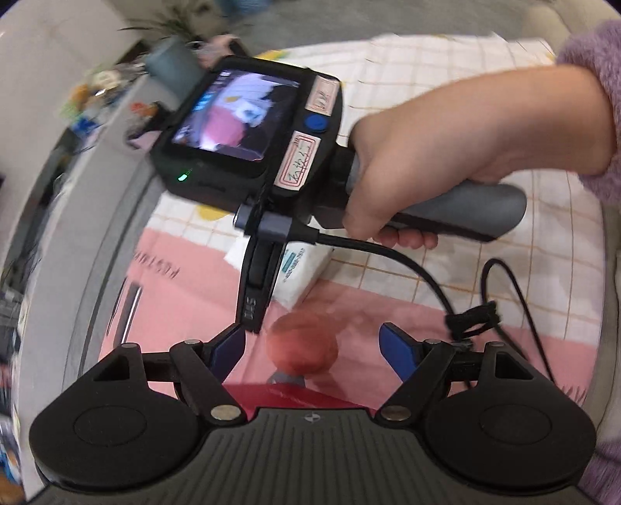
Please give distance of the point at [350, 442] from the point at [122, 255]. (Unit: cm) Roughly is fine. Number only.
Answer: 137
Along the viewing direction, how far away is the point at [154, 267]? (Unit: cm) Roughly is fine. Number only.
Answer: 31
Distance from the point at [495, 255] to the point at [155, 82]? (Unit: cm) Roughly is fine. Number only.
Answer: 169
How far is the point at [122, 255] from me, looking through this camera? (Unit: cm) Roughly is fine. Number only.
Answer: 111
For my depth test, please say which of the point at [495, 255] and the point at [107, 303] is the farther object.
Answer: point at [107, 303]
